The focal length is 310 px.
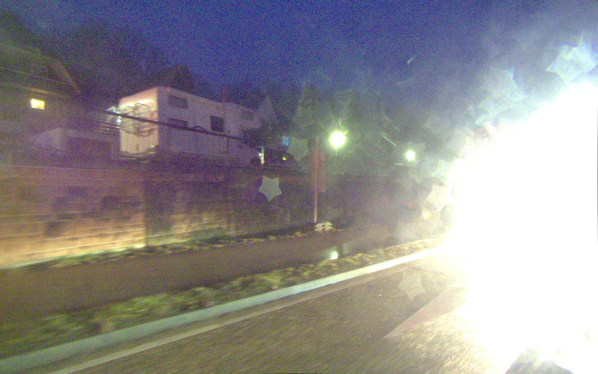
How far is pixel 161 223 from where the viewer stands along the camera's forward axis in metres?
7.32

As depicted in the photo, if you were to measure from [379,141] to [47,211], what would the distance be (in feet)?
101

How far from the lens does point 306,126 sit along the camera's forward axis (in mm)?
48781

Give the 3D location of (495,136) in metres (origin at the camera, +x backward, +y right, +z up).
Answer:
(-20.01, 12.94, 2.92)

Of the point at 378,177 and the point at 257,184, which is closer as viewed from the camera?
the point at 257,184

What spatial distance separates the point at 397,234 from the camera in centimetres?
889

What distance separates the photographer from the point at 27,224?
5.17 meters

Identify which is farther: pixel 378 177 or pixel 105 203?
pixel 378 177

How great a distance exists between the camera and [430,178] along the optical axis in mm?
41259

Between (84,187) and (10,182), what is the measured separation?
1.09 m

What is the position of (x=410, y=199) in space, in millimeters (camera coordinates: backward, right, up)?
(-30688, 11451, -1533)

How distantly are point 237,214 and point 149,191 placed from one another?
297cm

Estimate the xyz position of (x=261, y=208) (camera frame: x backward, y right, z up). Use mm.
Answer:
(-10668, -1172, -852)

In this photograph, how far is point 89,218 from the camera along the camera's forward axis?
237 inches

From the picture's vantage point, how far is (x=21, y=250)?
5072mm

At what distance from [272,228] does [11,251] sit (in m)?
7.21

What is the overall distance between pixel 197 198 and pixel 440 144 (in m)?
63.9

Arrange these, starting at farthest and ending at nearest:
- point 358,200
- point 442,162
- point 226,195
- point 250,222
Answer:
point 442,162
point 358,200
point 250,222
point 226,195

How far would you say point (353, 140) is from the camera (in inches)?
2384

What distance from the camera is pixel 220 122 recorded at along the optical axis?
12118mm

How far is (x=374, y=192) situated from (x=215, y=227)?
15098 mm

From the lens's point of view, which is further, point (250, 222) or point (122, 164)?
point (250, 222)

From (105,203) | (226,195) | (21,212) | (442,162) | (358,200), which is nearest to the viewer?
(21,212)
